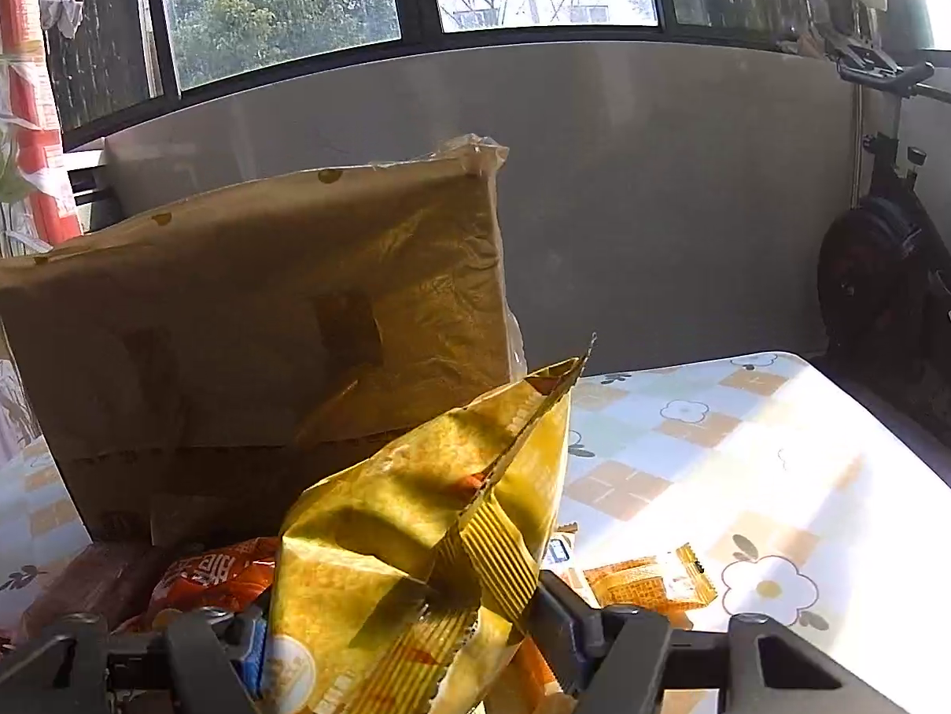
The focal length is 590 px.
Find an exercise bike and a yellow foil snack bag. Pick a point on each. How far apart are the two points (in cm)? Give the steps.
Exercise bike: pixel (905, 325), depth ~ 106.3 cm
Yellow foil snack bag: pixel (411, 556), depth ~ 11.5 cm
Gap in the image plane ~ 126.8 cm
Depth gap = 106.3 - 11.5 = 94.8 cm
Distance = sqrt(gap in the image plane**2 + depth gap**2) = sqrt(126.8**2 + 94.8**2) = 158.3 cm
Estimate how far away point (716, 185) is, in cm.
138.9
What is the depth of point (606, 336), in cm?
160.8
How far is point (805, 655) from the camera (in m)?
0.071
